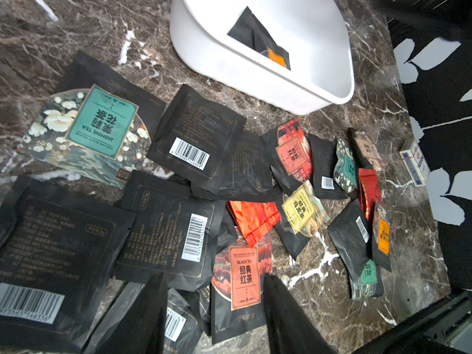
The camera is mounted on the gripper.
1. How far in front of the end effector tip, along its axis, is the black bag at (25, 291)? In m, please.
0.018 metres along the approach axis.
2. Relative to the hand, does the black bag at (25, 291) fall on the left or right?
My answer: left.
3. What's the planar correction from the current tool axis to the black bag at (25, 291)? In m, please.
Move the gripper 0.123 metres to the left and 0.032 metres down.
